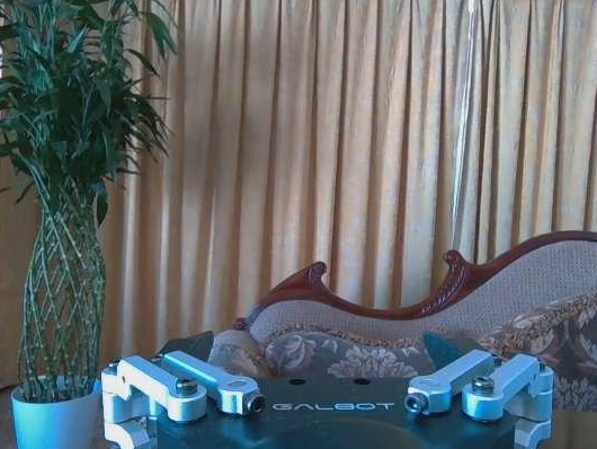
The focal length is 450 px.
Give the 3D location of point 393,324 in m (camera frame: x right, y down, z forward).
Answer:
(0.385, 0.405, 1.789)

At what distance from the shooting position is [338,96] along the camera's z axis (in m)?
2.379

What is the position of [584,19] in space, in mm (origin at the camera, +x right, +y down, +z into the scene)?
(1500, -1074, 2350)

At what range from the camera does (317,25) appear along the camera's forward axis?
2387mm

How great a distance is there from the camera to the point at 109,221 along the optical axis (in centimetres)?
241.6

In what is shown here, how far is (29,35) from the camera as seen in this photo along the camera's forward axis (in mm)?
1606

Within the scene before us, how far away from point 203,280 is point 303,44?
4.554 feet

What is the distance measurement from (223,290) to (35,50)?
1.413m

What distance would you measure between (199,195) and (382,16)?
1.364 meters

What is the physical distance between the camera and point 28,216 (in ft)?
8.044

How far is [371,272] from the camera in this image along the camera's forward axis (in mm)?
2387

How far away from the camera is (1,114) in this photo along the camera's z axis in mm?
1924

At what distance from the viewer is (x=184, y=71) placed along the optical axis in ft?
7.927

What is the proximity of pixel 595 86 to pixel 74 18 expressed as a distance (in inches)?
99.42

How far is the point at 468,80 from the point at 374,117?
52.3cm

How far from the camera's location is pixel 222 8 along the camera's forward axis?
2.403 metres

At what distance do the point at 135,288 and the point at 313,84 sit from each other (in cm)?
147.3

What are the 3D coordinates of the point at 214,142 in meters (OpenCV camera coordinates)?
(-0.456, -0.442, 2.419)
